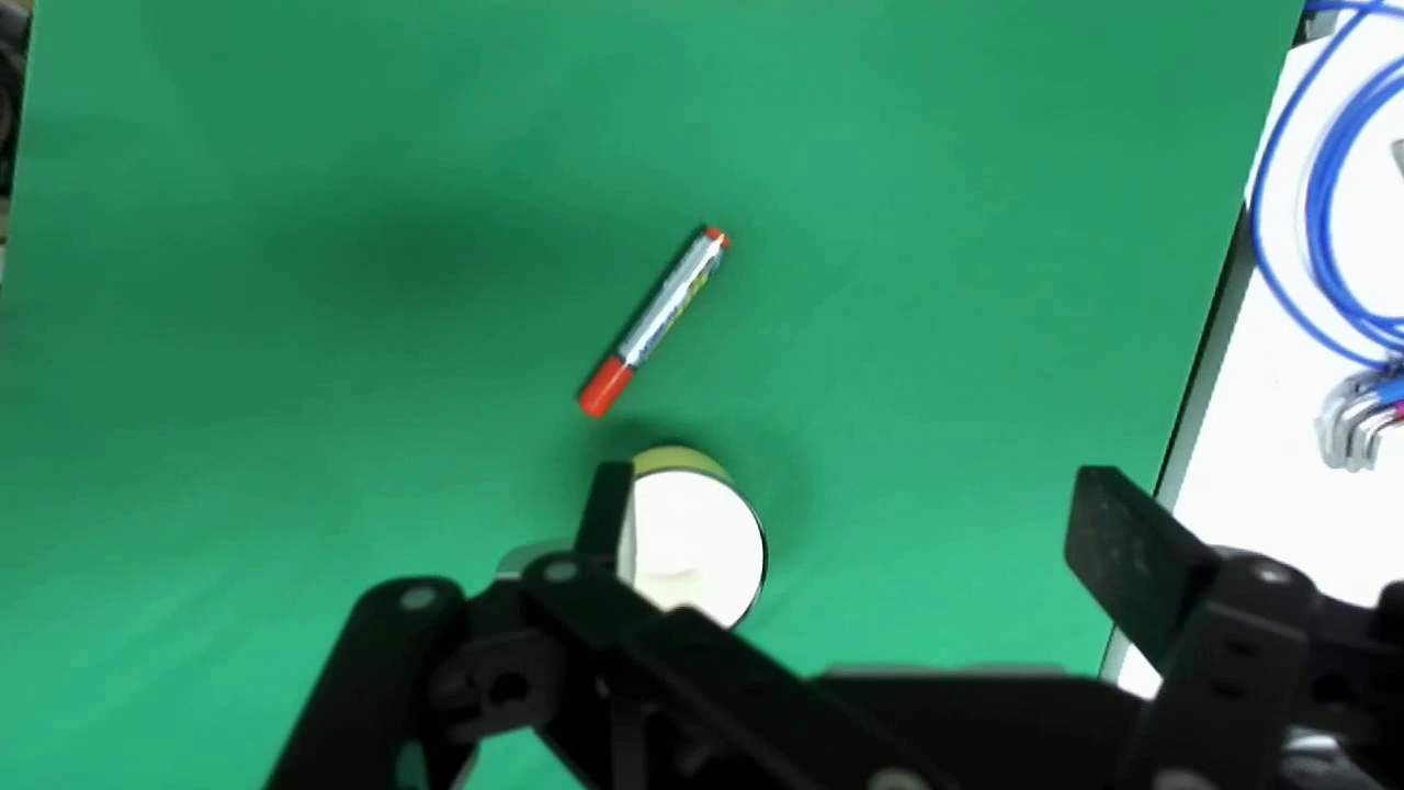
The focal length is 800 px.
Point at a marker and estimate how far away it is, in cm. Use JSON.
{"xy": [655, 319], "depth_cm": 46.1}
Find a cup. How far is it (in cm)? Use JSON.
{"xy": [697, 542], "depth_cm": 40.8}
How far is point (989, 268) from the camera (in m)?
0.488
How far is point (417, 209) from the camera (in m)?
0.455
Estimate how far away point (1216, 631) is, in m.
0.095
